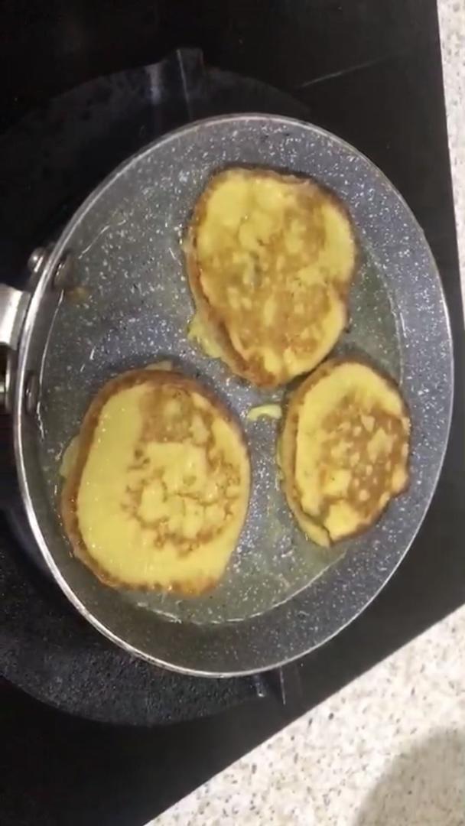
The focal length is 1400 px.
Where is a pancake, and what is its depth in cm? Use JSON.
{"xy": [157, 485], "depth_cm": 67.4}
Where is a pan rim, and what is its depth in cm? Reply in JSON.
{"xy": [21, 385], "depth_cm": 59.7}
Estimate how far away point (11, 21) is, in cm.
66.2
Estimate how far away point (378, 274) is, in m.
0.756
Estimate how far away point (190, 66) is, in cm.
72.2
